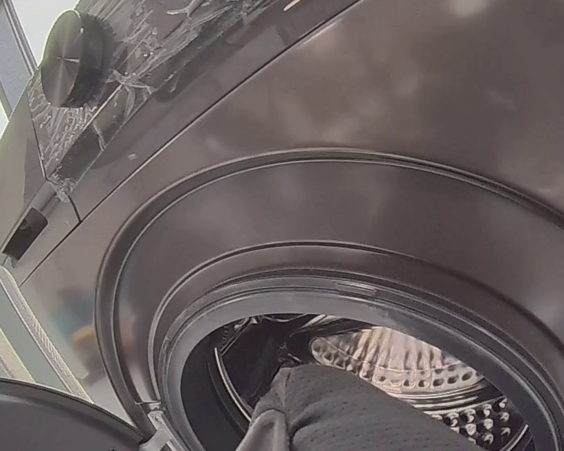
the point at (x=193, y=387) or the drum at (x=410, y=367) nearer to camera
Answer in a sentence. The point at (x=193, y=387) is closest.
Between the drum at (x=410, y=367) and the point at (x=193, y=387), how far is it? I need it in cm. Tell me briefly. Roughly 37.3 cm in a straight line.
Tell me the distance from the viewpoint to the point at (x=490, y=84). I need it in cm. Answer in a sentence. That's 11.9 cm.
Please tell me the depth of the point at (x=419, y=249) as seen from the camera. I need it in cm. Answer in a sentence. It's about 16.3 cm away.
